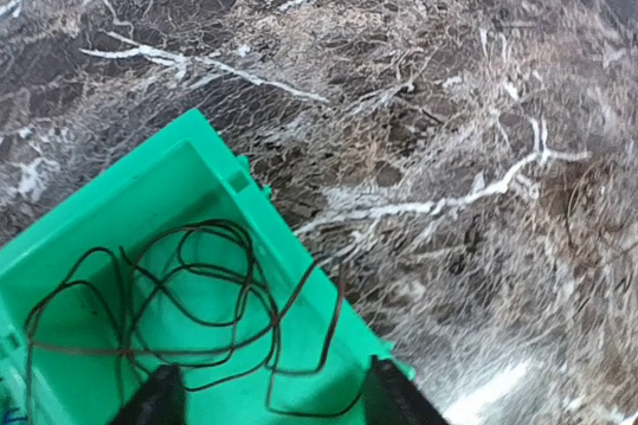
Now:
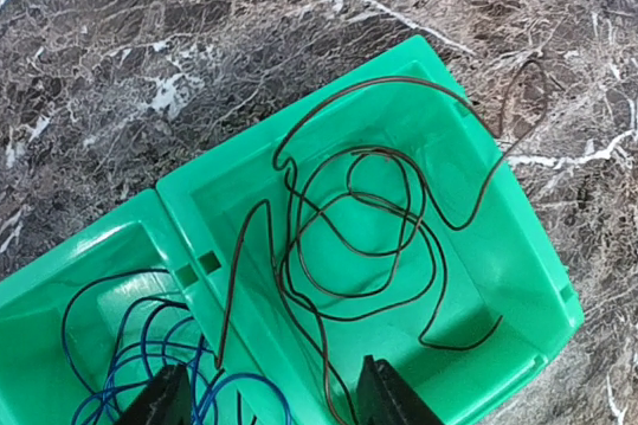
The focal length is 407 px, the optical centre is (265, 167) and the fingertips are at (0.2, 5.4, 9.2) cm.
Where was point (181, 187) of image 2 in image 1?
out of view
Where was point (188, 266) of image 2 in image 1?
out of view
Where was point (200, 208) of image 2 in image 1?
[4, 294]
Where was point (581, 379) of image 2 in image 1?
out of view
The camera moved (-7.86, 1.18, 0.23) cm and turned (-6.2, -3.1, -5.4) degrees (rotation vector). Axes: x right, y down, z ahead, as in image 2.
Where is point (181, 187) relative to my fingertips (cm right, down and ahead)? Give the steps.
Same point in image 1: out of view, so can't triangulate
Estimated depth ≈ 14.3 cm
Right of the camera = (x - centre x) * depth / focal length = (181 - 265) * 14.3 / 407 = -3.0 cm
Down from the camera = (y - centre y) * depth / focal length = (187 - 167) * 14.3 / 407 = 0.7 cm
Offset = (right, down, depth) - fingertips = (-3.0, 0.7, 14.3) - (0.2, 5.4, 9.2) = (-3.2, -4.7, 5.1) cm
If I closed now, would that point be between the fingertips? no
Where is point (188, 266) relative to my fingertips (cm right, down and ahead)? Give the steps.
Same point in image 1: out of view, so can't triangulate
Estimated depth ≈ 13.8 cm
Right of the camera ≈ -2.7 cm
Down from the camera ≈ 3.5 cm
Offset = (right, down, depth) - fingertips = (-2.7, 3.5, 13.8) - (0.2, 5.4, 9.2) = (-2.9, -1.9, 4.6) cm
If I closed now, would that point be between the fingertips? no
